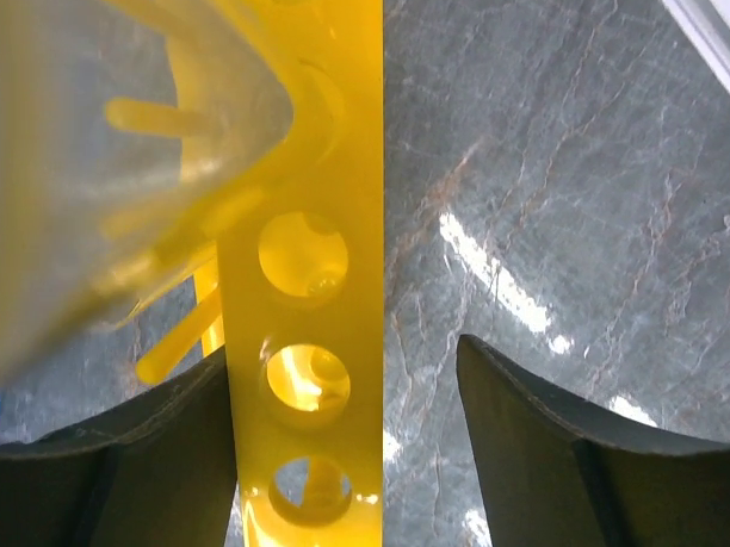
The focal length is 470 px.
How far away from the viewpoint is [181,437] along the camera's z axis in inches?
3.26

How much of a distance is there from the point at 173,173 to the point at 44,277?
3.03 inches

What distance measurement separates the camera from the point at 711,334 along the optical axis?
209mm

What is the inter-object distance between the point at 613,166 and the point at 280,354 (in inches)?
6.15

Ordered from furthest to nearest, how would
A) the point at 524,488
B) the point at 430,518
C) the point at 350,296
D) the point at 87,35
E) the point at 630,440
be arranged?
the point at 430,518, the point at 87,35, the point at 350,296, the point at 524,488, the point at 630,440

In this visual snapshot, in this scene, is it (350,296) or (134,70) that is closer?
(350,296)

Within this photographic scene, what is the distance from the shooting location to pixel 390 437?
22.3 cm

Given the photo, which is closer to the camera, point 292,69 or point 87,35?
point 292,69

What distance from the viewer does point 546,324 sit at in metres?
0.21

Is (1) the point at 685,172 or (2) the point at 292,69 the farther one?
(1) the point at 685,172

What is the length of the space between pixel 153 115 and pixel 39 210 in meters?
0.07

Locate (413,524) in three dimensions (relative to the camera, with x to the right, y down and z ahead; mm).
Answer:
(25, 128, 236)

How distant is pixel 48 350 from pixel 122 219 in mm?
75

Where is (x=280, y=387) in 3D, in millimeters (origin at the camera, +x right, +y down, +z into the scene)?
(-21, 28, 116)

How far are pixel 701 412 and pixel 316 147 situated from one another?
0.743ft

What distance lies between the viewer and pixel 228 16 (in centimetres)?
17.0

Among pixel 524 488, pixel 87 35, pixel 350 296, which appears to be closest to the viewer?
pixel 524 488

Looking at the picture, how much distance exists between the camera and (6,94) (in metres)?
0.18

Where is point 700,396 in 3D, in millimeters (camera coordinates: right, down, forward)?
(157, 57, 217)

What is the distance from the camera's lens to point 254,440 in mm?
113

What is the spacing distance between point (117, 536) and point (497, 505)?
7.4 cm

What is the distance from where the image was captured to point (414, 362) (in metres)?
0.21

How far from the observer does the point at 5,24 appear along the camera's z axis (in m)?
0.17
